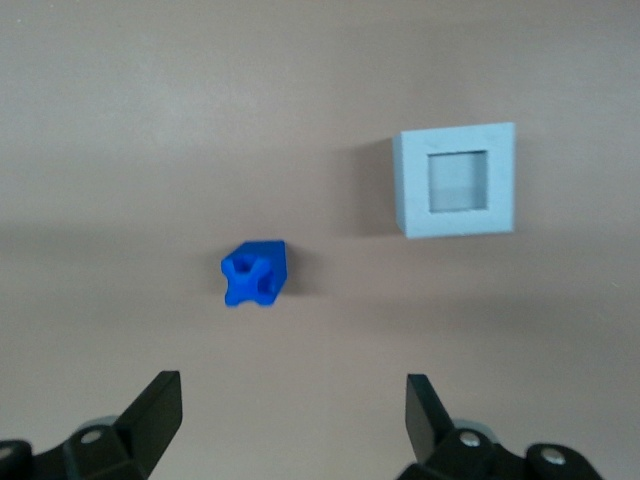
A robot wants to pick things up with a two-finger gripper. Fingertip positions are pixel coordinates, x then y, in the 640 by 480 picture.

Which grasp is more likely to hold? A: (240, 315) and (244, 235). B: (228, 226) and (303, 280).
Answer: A

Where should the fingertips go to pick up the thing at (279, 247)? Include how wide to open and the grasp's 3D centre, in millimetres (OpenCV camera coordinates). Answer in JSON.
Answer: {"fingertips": [[212, 254], [290, 300]], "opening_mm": 85, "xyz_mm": [-68, 35, 362]}

